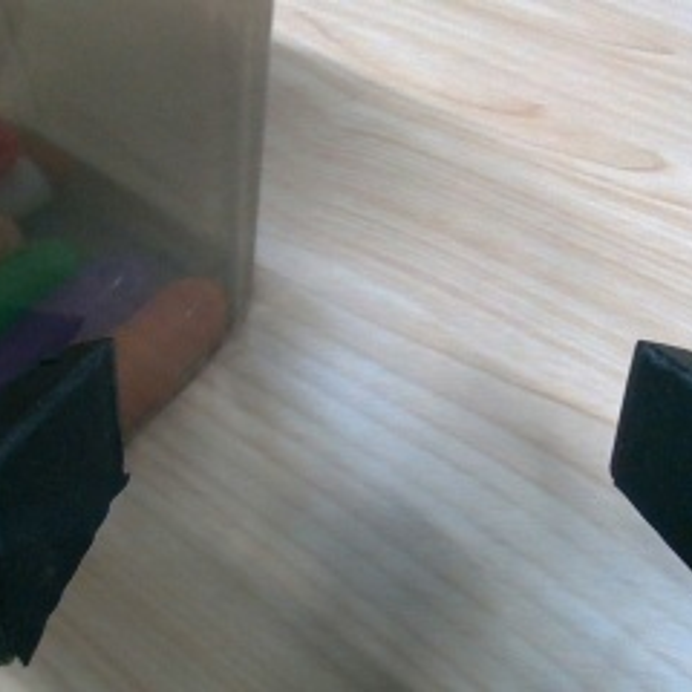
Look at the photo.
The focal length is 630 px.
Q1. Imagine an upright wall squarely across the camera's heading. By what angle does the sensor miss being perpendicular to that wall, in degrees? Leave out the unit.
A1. 34

